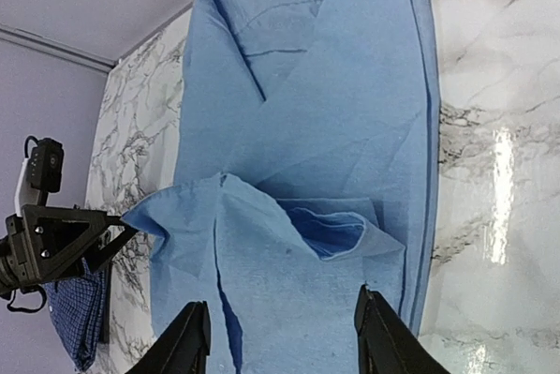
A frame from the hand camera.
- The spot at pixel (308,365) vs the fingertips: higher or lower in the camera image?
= lower
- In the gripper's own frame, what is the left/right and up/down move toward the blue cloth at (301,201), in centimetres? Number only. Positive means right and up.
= 1.8, -2.9
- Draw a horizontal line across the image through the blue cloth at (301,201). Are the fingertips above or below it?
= below
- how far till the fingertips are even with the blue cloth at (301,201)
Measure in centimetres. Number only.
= 10.7
